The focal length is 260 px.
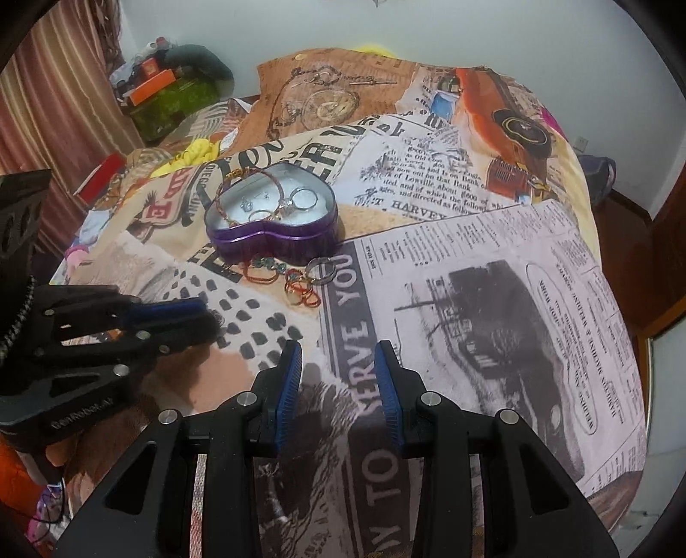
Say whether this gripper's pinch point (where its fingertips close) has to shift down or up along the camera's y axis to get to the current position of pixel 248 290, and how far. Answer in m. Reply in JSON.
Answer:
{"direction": "up", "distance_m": 0.032}

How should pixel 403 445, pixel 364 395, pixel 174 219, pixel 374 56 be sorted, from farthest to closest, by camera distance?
pixel 374 56 > pixel 174 219 > pixel 364 395 > pixel 403 445

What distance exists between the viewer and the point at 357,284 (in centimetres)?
17.2

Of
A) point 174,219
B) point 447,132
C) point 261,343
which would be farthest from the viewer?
point 447,132

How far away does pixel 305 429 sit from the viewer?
0.109 m

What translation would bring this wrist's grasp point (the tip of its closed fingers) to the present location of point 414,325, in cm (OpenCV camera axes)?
(4.6, -1.2, 2.1)

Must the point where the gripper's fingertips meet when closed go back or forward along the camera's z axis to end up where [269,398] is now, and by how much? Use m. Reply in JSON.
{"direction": "back", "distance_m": 0.051}

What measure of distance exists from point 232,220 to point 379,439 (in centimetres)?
16.9

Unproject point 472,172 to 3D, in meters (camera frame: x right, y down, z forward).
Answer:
(0.140, -0.113, 0.227)

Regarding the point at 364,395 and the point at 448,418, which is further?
the point at 364,395

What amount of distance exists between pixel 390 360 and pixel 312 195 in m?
0.139

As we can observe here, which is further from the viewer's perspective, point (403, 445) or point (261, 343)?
point (261, 343)

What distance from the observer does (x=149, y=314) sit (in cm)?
11.9

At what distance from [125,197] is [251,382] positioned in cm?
41.6

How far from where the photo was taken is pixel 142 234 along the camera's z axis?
248 mm

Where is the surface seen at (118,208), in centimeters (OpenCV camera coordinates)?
(-36.2, -12.5, 32.0)

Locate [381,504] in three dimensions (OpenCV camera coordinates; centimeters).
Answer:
(2.0, 9.4, 8.3)

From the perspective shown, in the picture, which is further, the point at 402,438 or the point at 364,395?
the point at 364,395

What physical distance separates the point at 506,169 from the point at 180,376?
35.0 cm

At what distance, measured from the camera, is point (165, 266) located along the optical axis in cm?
20.5

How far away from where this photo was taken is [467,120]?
0.407 metres

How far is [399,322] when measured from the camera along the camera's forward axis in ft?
0.501

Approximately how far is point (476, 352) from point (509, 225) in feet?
0.416

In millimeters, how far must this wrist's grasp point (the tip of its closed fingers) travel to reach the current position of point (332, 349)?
19

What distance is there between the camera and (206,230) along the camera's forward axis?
17.5 centimetres

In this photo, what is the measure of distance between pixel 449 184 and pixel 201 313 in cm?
23.1

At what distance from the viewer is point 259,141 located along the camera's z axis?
508 millimetres
